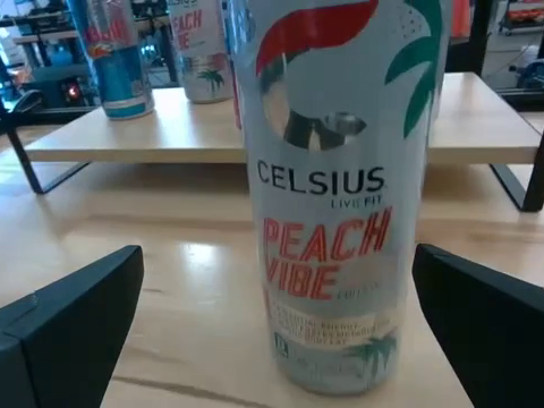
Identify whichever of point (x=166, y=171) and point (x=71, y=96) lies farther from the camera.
Point (x=71, y=96)
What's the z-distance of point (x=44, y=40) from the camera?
Roughly 309.2cm
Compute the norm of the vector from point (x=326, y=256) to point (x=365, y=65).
Roughly 5.6cm
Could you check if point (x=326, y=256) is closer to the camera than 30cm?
Yep
